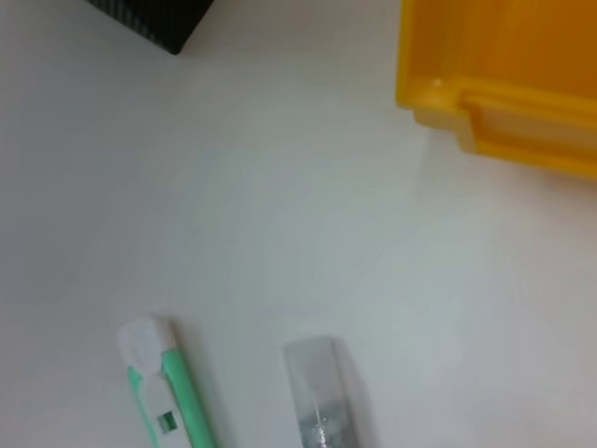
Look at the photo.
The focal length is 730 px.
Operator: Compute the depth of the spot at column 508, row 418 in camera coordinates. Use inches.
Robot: Somewhere near 8.1 in.
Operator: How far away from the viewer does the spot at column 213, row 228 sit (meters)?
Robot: The camera is 0.234 m from the spot at column 213, row 228.
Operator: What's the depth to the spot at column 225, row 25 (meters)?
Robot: About 0.245 m from the camera.
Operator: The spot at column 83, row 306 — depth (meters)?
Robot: Depth: 0.238 m.
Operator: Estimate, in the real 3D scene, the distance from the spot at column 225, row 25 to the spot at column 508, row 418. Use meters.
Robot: Roughly 0.152 m.
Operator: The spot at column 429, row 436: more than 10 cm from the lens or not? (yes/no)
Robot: yes
